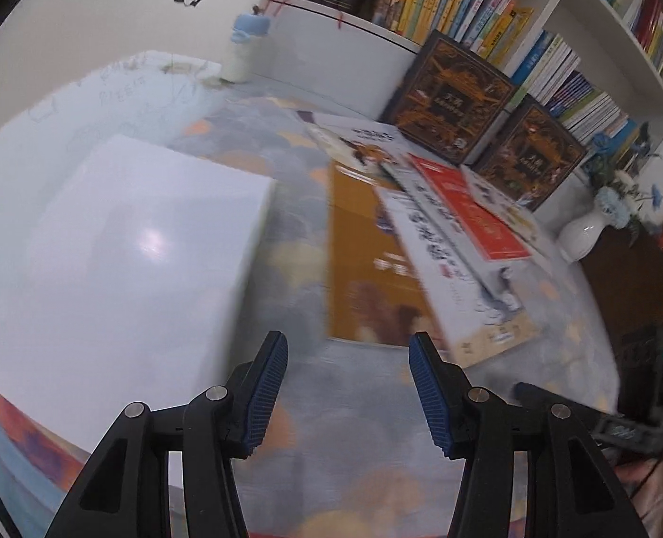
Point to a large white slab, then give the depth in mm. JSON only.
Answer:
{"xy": [126, 241], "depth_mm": 149}

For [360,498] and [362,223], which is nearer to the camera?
[360,498]

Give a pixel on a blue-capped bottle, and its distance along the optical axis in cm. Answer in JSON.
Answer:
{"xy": [245, 47], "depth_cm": 37.4}

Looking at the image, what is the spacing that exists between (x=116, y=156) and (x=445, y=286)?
329 mm

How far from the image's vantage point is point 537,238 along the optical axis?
0.495 m

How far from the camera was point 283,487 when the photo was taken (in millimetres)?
132

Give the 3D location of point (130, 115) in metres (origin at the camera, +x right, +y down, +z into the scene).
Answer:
(-0.274, -0.204, 0.282)

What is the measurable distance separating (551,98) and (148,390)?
0.822 metres

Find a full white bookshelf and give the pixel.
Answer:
[561, 9]

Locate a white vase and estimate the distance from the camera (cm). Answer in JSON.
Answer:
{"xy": [580, 231], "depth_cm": 50.1}

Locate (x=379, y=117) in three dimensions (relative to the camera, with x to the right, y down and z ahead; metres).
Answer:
(0.095, -0.310, 0.531)

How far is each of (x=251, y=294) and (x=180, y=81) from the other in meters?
0.448

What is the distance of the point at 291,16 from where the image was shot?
396 millimetres

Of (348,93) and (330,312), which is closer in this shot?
(330,312)

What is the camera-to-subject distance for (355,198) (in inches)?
12.21

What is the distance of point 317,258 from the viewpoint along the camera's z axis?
0.244 meters

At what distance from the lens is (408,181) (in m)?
0.369

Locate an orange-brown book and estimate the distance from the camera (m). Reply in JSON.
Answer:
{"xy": [367, 260], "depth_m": 0.263}

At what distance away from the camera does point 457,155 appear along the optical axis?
53.9 cm

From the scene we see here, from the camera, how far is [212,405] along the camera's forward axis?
0.071 m

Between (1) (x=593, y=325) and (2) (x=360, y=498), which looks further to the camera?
(1) (x=593, y=325)

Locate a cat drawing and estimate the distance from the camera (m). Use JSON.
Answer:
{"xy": [500, 312], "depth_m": 0.289}
